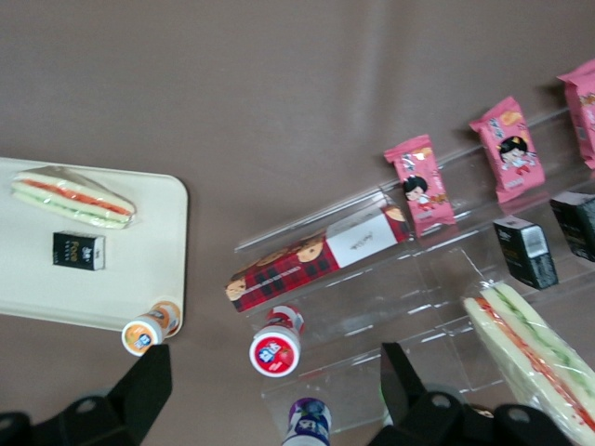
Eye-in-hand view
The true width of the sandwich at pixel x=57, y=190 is 0.068 metres.
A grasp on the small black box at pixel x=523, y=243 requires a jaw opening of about 0.050 metres.
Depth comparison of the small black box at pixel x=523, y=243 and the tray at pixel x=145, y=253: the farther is the tray.
